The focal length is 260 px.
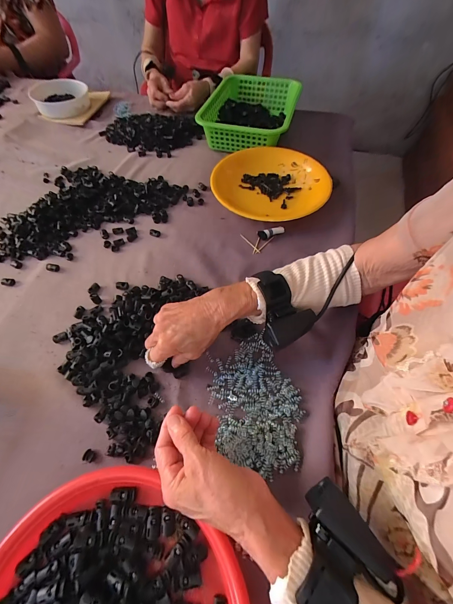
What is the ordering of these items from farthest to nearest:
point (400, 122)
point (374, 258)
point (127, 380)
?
point (400, 122) → point (127, 380) → point (374, 258)

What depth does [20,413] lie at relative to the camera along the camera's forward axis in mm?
344

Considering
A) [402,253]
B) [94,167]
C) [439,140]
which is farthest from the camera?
[439,140]

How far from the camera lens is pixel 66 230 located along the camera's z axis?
50.4 centimetres

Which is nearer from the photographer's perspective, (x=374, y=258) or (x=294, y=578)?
(x=294, y=578)

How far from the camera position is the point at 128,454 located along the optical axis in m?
0.314

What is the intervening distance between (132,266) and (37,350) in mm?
197

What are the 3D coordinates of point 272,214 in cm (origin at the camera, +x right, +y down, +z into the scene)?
(9.1, -17.7, 52.2)

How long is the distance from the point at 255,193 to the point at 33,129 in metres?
0.666

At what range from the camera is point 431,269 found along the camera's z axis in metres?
0.232

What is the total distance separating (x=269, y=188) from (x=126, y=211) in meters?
0.311

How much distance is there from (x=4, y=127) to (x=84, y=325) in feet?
2.459

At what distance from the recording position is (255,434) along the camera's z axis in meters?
0.325

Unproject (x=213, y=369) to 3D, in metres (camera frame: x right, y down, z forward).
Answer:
(-0.020, 0.094, 0.373)

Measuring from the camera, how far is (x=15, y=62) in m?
0.894

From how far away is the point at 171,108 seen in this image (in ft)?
2.421

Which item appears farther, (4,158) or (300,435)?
(4,158)

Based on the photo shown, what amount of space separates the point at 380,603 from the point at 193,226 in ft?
1.728

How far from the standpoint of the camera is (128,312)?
40.0 cm

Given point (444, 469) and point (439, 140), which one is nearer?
point (444, 469)

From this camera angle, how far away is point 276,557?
203 mm

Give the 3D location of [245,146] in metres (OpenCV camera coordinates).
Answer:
(0.045, -0.385, 0.636)

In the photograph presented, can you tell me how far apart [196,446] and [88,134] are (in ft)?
2.806
